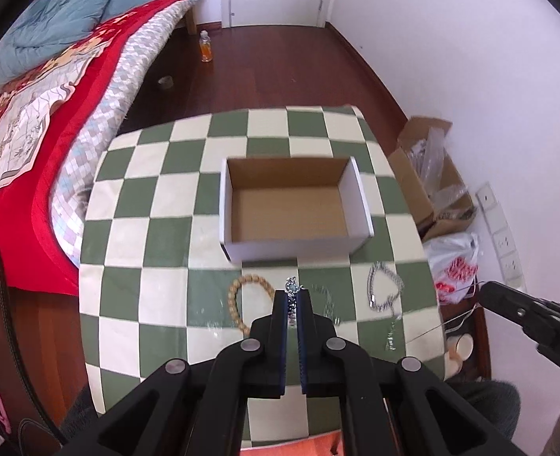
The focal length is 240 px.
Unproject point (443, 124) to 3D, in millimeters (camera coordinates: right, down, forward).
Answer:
(632, -410, 725)

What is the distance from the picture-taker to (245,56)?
133.9 centimetres

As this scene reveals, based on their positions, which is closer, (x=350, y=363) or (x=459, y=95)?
(x=350, y=363)

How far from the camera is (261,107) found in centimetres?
110.2

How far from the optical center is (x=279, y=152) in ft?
1.351

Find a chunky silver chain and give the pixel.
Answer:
(385, 287)

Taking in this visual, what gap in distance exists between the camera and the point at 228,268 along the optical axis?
324 millimetres

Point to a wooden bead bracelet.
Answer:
[245,301]

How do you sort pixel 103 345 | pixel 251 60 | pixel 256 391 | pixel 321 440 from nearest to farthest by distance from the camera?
pixel 256 391
pixel 321 440
pixel 103 345
pixel 251 60

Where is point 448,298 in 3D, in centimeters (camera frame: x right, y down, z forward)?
(60.9, 25.3, 70.0)

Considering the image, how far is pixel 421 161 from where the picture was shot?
0.837m

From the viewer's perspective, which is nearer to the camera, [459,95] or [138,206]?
[138,206]

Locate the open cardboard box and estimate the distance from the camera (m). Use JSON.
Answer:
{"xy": [294, 202], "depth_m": 0.371}

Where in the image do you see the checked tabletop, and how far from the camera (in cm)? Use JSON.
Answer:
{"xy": [162, 241], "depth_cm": 33.2}

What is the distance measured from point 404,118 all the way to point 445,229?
70.0 cm

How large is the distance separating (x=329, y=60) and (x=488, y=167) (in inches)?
51.21

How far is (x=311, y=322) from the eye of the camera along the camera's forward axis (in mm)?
91

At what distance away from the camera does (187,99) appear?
1113 millimetres

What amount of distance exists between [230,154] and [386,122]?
108.9cm

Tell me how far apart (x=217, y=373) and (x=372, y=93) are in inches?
62.44

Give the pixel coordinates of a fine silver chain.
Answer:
(327, 301)

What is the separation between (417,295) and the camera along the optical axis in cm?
32.2
